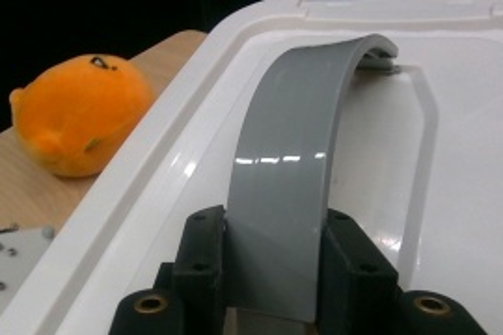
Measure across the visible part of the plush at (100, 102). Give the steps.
True size ~ 13.4 cm
Opposite edges: (26, 149), (143, 76)
Size in pixels = sqrt((143 - 26)**2 + (149 - 76)**2) = 138 px
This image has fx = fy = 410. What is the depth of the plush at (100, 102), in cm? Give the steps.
Distance from the camera = focal length * true size / size in pixels = 410 * 13.4 / 138 = 39.8 cm
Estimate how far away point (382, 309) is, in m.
0.072
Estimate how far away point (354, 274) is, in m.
0.070
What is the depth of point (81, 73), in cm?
37.7
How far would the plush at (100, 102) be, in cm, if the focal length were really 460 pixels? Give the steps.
Distance from the camera = focal length * true size / size in pixels = 460 * 13.4 / 138 = 44.7 cm
